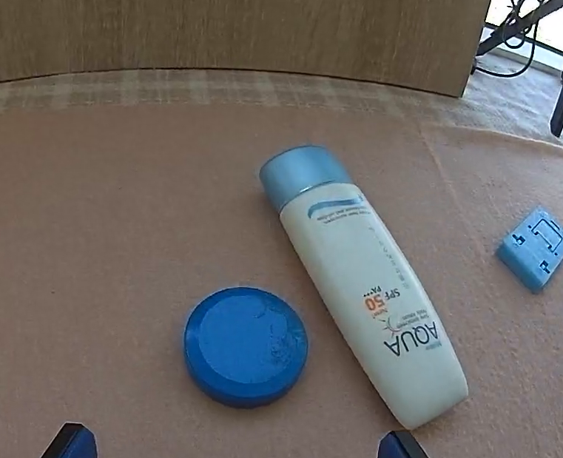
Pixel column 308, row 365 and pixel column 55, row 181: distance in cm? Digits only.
16.9

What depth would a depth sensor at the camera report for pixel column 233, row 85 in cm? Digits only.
32.1

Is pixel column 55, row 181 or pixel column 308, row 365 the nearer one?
pixel column 308, row 365

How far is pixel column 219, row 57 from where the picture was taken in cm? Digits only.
32.6

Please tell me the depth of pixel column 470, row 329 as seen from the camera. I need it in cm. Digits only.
21.7

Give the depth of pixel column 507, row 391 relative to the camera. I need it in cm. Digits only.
19.8

